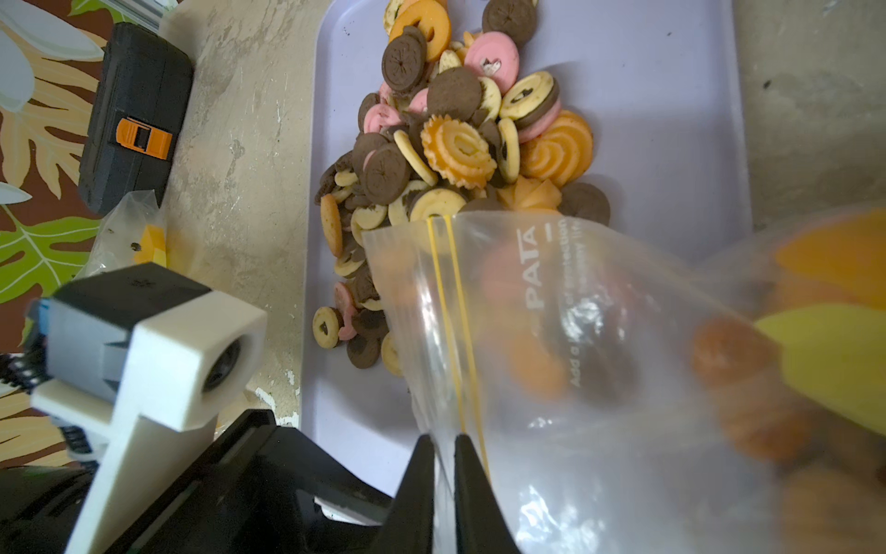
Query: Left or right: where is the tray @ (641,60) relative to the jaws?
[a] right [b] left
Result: a
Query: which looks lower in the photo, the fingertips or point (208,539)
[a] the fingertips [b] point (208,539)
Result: b
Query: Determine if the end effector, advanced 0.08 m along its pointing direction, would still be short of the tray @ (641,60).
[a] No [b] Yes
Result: b
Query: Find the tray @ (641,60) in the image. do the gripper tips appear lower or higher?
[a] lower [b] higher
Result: a
